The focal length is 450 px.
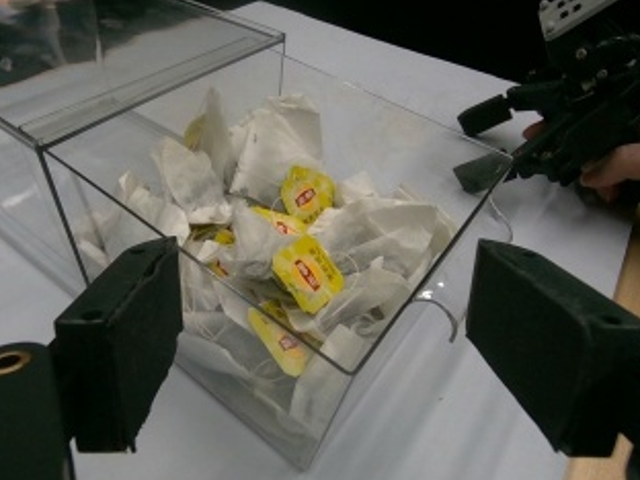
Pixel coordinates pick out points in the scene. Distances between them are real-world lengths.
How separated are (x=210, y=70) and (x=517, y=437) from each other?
23.2 cm

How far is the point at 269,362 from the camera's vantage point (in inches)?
6.83

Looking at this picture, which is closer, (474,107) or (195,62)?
(195,62)

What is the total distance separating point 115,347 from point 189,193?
15.9 centimetres

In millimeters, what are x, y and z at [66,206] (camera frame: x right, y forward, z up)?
(-106, 178, 14)

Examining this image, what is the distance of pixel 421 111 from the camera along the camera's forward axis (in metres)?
0.447

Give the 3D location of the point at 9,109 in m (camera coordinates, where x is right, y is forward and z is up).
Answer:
(-0.236, 0.318, 0.099)

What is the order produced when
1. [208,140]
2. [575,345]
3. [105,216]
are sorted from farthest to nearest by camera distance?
[208,140], [105,216], [575,345]

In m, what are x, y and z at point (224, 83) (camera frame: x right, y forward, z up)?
(-0.050, 0.230, 0.082)

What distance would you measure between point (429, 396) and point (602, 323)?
0.566ft

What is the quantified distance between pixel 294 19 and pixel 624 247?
0.463 metres

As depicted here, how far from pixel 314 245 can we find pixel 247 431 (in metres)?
0.093

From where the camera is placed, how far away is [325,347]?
0.564 ft

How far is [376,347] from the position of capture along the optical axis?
0.423 feet

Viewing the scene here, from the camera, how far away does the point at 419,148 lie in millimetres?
236

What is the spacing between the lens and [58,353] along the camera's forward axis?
0.066m

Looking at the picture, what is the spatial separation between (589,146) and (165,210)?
0.891 feet

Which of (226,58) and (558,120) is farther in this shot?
(558,120)

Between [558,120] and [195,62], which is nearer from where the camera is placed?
[195,62]

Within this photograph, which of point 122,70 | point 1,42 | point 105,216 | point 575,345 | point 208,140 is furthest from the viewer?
point 122,70

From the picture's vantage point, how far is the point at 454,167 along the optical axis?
22.9cm

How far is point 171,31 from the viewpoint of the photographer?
29.7 centimetres

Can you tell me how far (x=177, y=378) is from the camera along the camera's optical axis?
0.216m
